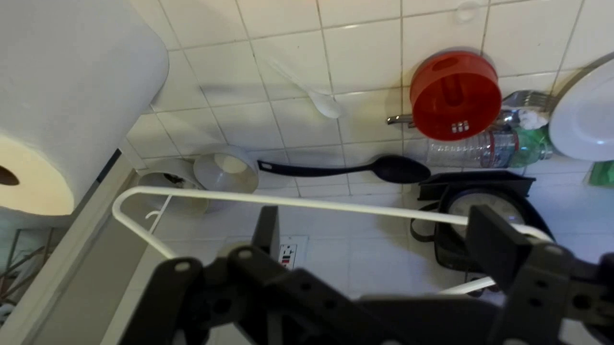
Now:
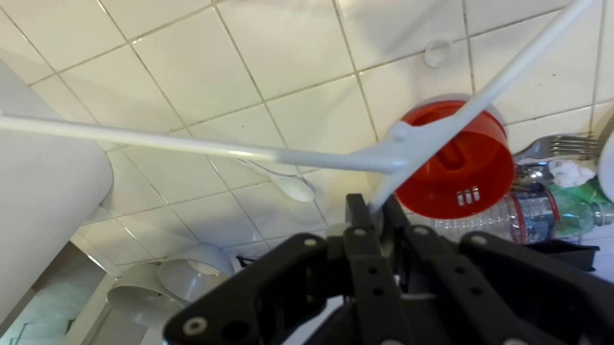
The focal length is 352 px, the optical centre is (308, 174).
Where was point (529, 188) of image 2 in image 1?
[501, 127]
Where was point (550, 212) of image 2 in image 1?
[513, 144]
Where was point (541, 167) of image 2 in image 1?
[512, 113]
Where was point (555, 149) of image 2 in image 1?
[526, 100]
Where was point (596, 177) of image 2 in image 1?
[547, 125]
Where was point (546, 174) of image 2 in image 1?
[515, 118]
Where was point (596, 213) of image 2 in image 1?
[542, 151]
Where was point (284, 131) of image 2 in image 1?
[330, 56]
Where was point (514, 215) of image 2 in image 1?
[488, 145]
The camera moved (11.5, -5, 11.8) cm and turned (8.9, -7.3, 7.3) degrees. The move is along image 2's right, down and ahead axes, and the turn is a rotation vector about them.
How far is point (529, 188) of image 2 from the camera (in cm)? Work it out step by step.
In image 1: (501, 127)
Lens distortion: small
Corrected for the turn = (501, 127) rotated by (-8.9, 7.3, -7.3) degrees = (556, 152)
Parallax in y = 152 - 188 = -36 px
Pixels from centre = 152 - 174 = -22 px
Depth = (focal length * move down - pixels from centre * move ahead) / parallax = (352 * (-5) - (-22) * 11.8) / (-36) = (-1760 - (-259.6)) / (-36) = -1500.4 / (-36) = 41.7 cm
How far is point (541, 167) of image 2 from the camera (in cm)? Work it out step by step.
In image 1: (512, 113)
Lens distortion: small
Corrected for the turn = (512, 113) rotated by (-8.9, 7.3, -7.3) degrees = (565, 135)
Parallax in y = 135 - 167 = -32 px
Pixels from centre = 135 - 174 = -39 px
Depth = (focal length * move down - pixels from centre * move ahead) / parallax = (352 * (-5) - (-39) * 11.8) / (-32) = (-1760 - (-460.2)) / (-32) = -1299.8 / (-32) = 40.6 cm
